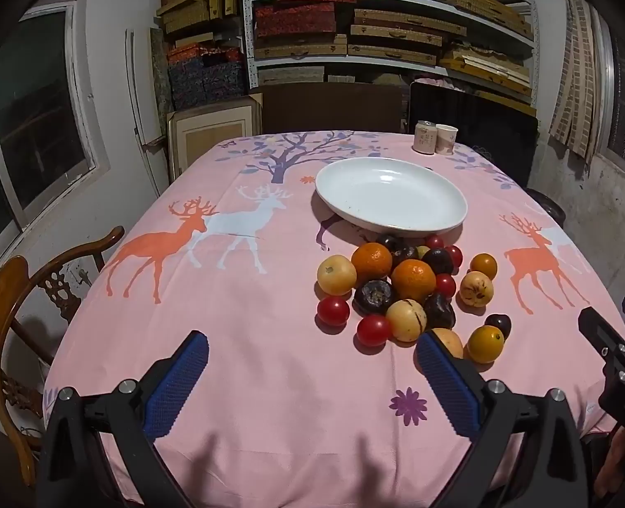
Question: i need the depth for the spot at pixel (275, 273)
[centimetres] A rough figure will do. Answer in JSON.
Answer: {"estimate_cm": 29}

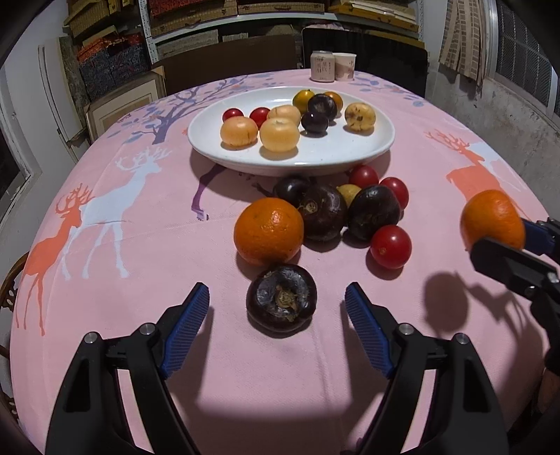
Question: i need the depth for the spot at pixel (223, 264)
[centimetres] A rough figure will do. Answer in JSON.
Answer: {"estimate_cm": 15}

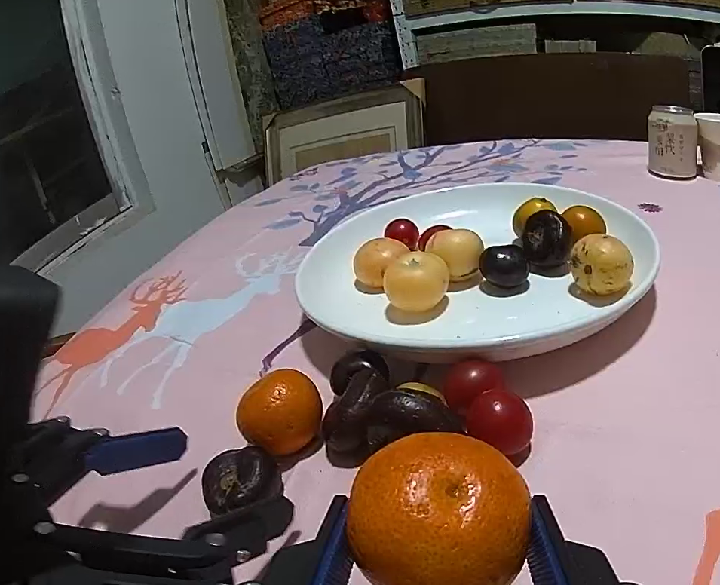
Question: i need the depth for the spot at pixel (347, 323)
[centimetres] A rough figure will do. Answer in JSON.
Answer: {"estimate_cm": 31}

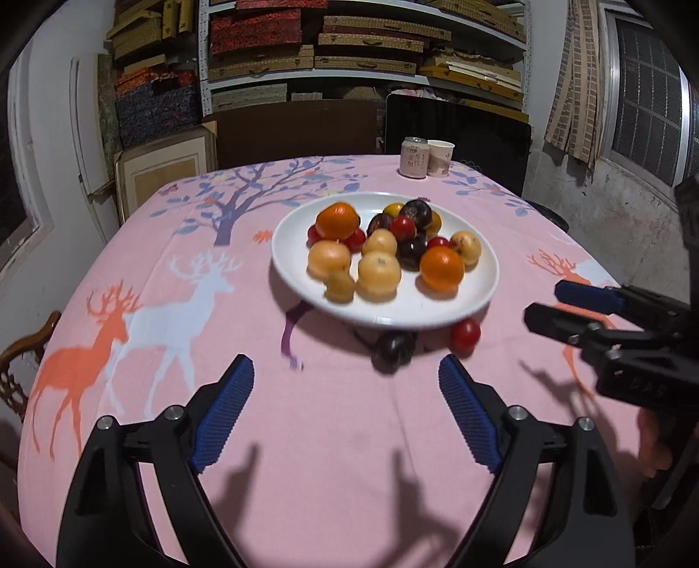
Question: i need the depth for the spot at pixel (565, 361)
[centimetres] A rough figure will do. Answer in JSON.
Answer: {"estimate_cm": 20}

